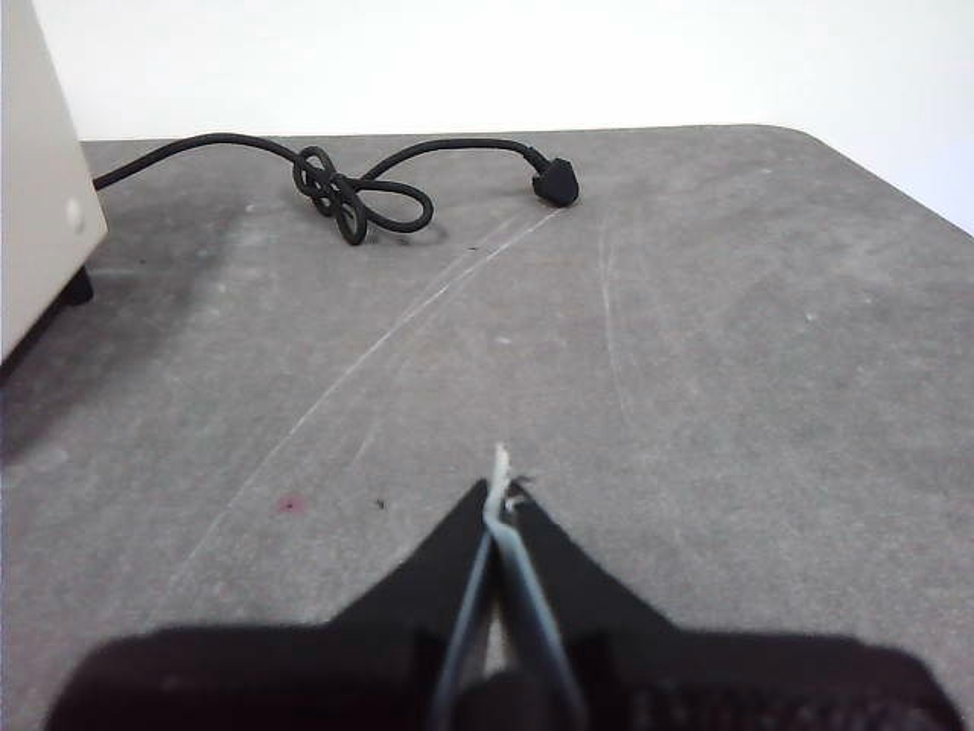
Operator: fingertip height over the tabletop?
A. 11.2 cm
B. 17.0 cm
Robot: A. 11.2 cm
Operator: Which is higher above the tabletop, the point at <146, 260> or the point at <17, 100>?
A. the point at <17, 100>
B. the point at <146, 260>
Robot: A. the point at <17, 100>
